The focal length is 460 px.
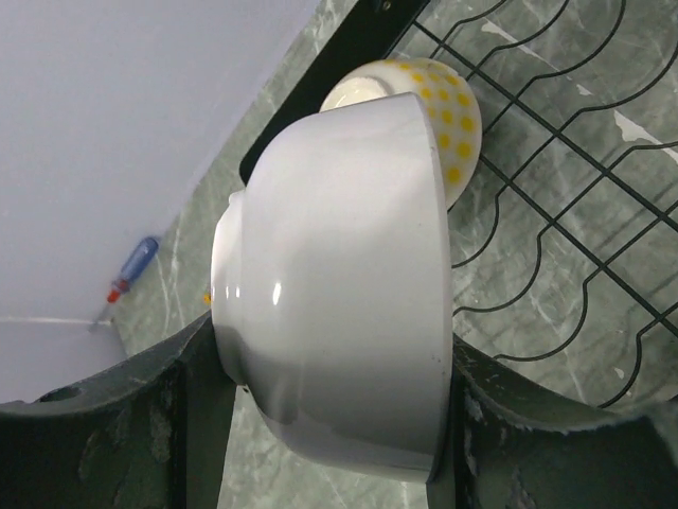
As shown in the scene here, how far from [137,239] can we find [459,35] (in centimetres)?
40.2

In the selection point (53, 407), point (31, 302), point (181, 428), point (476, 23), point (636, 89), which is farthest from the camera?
point (31, 302)

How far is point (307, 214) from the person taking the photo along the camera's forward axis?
93 mm

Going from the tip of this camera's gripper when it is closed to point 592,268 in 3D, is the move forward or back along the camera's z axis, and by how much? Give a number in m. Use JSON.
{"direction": "forward", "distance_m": 0.109}

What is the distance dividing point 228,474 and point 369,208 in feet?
1.33

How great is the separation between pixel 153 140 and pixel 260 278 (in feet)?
1.32

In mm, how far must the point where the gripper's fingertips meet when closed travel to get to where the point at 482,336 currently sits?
176

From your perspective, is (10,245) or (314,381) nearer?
(314,381)

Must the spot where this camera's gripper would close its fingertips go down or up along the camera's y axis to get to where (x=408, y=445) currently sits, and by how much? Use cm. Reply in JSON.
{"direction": "down", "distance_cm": 2.1}

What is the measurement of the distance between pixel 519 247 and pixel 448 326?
0.22m

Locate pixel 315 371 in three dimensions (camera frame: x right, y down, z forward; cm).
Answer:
(-0.5, 2.3, 9.1)

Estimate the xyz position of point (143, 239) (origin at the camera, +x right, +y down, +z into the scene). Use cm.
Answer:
(-22.6, -1.8, 53.1)

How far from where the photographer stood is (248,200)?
0.337ft

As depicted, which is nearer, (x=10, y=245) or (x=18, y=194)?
(x=18, y=194)

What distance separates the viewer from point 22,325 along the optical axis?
0.53 meters

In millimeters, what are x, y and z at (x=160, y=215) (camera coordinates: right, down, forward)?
(-201, -44, 518)

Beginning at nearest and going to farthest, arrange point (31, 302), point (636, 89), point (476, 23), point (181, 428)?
point (181, 428)
point (636, 89)
point (476, 23)
point (31, 302)

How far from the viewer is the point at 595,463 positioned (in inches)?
1.75

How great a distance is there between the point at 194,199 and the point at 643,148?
0.41 meters

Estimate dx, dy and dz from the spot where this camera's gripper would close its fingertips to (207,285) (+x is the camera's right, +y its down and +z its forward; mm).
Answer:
(-131, 14, 320)

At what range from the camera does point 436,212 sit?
0.287ft

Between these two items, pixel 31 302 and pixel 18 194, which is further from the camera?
pixel 31 302

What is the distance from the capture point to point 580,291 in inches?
10.27

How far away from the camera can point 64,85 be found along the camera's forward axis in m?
0.37

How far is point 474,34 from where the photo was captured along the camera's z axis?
0.32m

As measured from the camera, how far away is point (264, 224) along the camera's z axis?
9.7 cm
